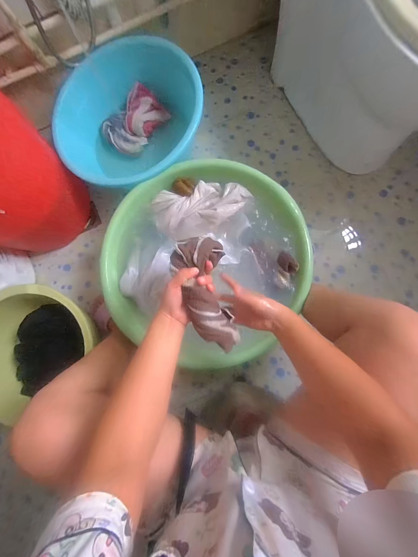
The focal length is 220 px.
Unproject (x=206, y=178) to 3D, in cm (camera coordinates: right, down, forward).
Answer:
(-0.8, -29.2, 65.5)

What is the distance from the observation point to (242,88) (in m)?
0.958

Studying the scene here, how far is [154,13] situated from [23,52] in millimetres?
412

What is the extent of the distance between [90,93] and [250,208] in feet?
2.150

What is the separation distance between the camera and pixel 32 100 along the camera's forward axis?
739mm

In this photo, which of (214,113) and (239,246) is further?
(214,113)

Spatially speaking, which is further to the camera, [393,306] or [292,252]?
[292,252]

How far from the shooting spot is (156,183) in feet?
2.165

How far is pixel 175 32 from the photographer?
0.793 metres

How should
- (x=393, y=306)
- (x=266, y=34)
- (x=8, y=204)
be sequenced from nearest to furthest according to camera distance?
(x=393, y=306) < (x=8, y=204) < (x=266, y=34)

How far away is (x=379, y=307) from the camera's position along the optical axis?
1.295 feet

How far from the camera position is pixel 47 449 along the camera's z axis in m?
0.342

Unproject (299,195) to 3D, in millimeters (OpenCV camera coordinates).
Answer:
(329, -300, 815)

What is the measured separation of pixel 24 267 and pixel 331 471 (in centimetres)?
104.2

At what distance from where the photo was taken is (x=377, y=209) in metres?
0.787

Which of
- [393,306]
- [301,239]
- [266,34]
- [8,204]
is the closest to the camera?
[393,306]

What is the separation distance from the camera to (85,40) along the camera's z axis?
648mm

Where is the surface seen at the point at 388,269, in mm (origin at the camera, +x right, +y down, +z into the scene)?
(624, -32, 781)

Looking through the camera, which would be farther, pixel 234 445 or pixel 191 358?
pixel 191 358

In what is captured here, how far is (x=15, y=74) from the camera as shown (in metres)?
0.667

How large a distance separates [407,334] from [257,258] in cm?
36.2

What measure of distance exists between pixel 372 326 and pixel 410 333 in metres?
0.050

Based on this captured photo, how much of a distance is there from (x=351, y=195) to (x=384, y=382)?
28.09 inches
